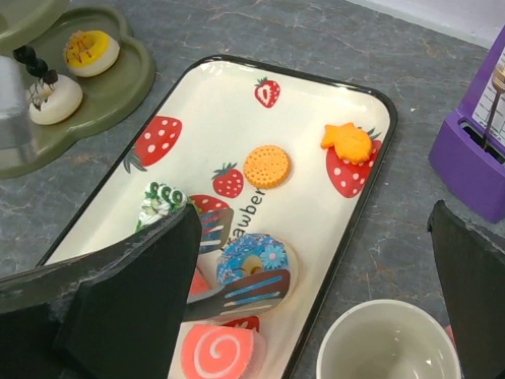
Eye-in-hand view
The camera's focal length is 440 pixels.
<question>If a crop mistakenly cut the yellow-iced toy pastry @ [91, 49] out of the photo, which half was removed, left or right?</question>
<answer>left</answer>
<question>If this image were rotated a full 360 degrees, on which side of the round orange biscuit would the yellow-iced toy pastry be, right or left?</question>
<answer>left</answer>
